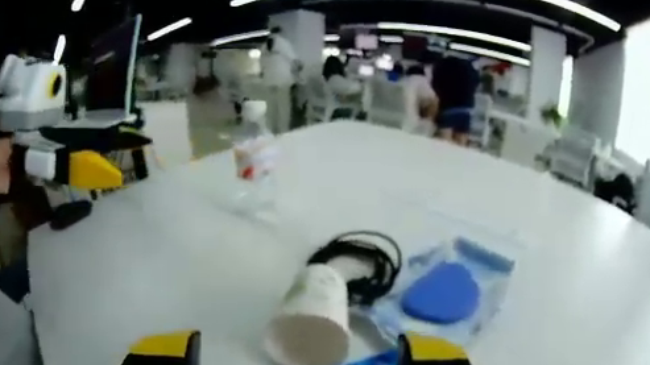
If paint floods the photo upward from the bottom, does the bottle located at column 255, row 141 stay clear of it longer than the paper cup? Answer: Yes.
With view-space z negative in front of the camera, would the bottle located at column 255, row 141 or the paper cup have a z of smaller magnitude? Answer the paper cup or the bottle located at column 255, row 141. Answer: The paper cup.
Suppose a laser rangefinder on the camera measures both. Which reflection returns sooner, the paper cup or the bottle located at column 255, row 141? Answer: The paper cup.
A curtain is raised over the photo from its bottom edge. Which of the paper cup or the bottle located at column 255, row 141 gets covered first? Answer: The paper cup.
